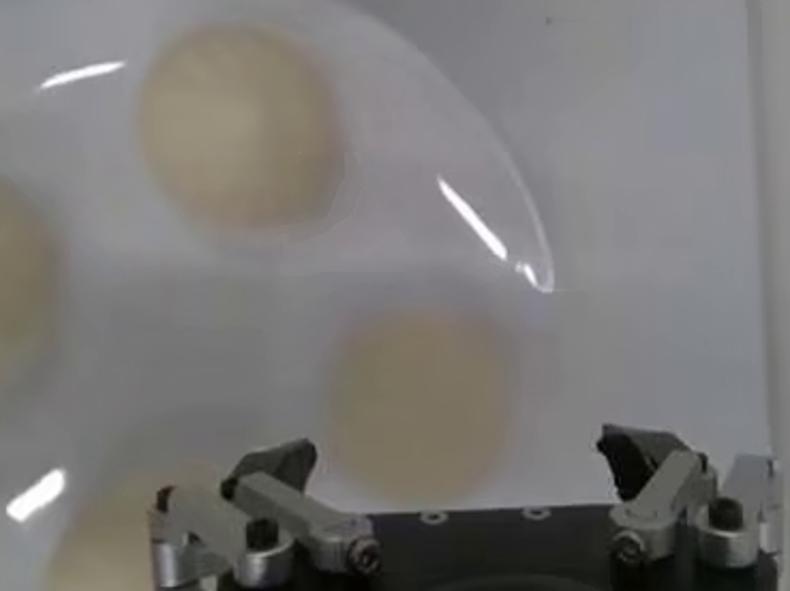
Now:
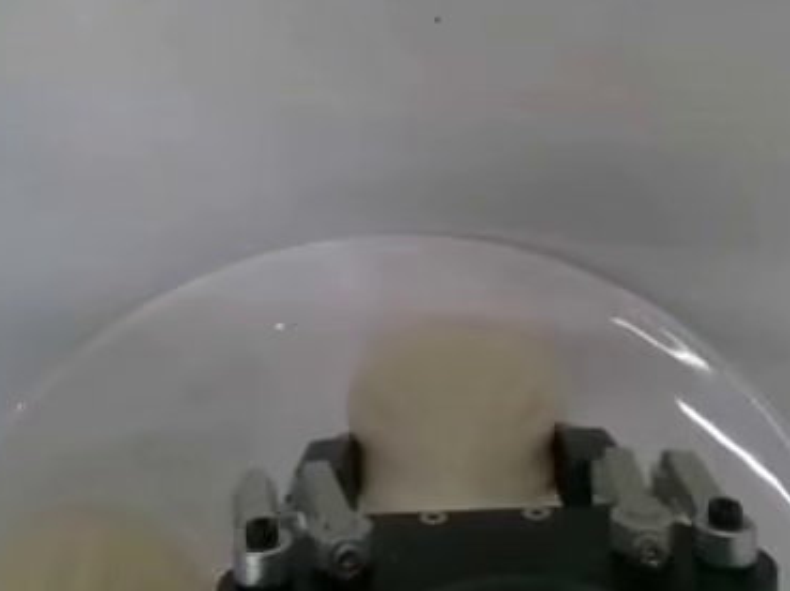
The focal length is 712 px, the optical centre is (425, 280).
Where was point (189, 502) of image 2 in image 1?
[23, 172]
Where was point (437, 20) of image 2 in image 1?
out of view
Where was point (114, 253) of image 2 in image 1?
out of view
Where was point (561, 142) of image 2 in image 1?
out of view
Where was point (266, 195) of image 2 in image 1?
out of view
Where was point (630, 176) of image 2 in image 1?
out of view
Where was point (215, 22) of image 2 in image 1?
out of view
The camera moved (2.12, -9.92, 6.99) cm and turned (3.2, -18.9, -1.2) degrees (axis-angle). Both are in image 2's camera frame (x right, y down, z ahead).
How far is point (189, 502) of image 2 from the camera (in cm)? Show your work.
In image 1: (23, 172)
Lens distortion: small
With the camera's turn undone = (23, 172) rotated by (-3.2, 18.9, 1.2) degrees = (296, 218)
Shift in y = 218 − 502 = -284 px
Pixels from centre = 218 − 280 = -62 px
Depth = (focal length × move down − pixels from centre × move ahead) / shift = (712 × (-9.92) − (-62) × 6.99) / (-284) = (-7063.04 − (-433.38)) / (-284) = -6629.66 / (-284) = 23.3 cm
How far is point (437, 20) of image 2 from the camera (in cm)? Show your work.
In image 1: out of view, so can't triangulate
Depth by eye ≈ 27.2 cm
